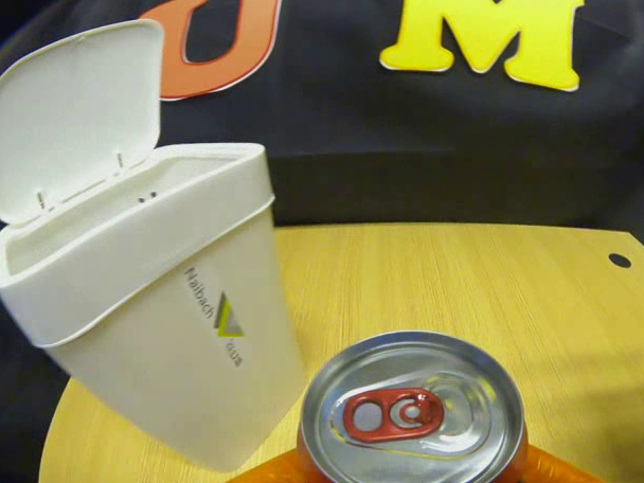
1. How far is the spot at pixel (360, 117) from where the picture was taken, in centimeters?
48.6 centimeters from the camera.
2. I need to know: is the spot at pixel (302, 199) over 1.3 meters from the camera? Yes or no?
no
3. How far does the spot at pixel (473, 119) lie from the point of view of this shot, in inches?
About 18.4 inches from the camera.
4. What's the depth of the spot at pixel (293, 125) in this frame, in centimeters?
It's roughly 50.0 centimeters from the lens.
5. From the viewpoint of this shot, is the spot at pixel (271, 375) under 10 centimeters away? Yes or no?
no
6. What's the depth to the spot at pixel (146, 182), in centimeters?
It's roughly 29.1 centimeters from the lens.
